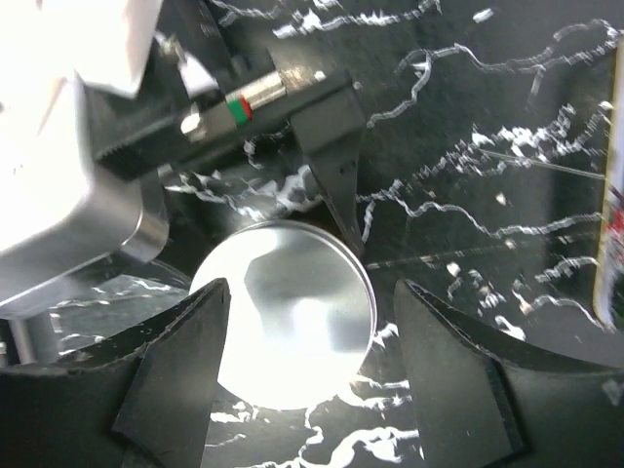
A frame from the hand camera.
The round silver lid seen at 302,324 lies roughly 2.4 cm from the fingertips.
